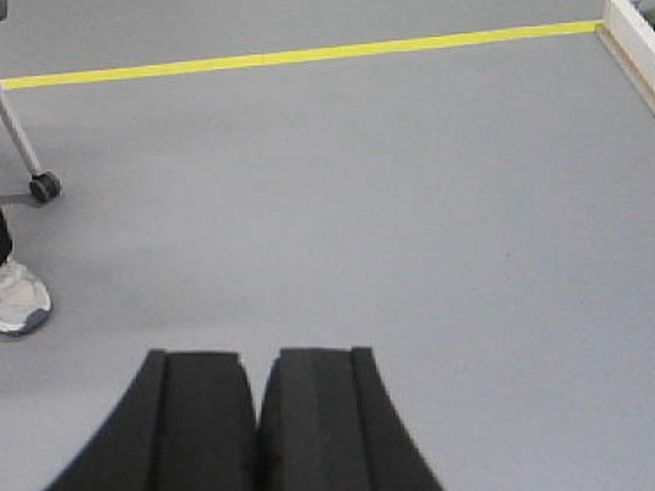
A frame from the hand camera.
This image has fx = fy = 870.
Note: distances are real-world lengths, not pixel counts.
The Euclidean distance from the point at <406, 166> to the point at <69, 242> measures 65 cm.
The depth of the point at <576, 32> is 202 cm.
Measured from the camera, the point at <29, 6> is 242 cm away.
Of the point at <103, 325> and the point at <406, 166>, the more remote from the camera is the point at <406, 166>.
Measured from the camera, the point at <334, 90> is 191 cm away.
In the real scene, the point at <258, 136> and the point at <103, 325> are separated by 57 cm, point to point.
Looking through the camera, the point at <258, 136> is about 179 cm away.
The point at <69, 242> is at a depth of 157 cm.
